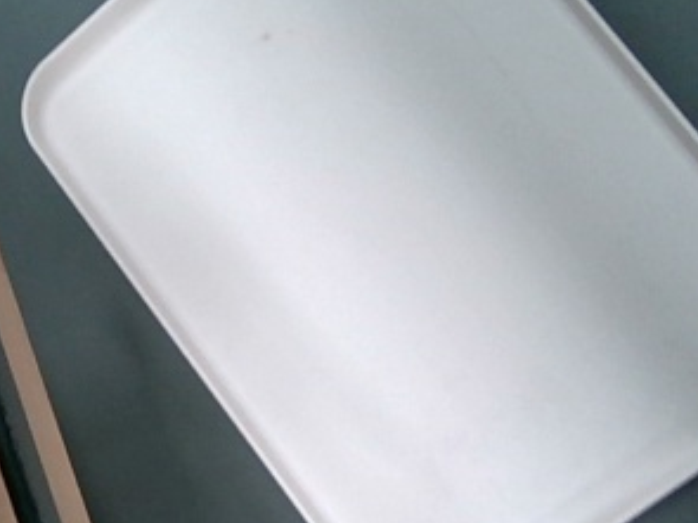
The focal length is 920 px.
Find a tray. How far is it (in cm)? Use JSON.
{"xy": [483, 299], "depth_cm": 47.4}
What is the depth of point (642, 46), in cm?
45.6
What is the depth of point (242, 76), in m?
0.496
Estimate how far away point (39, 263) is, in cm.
52.5
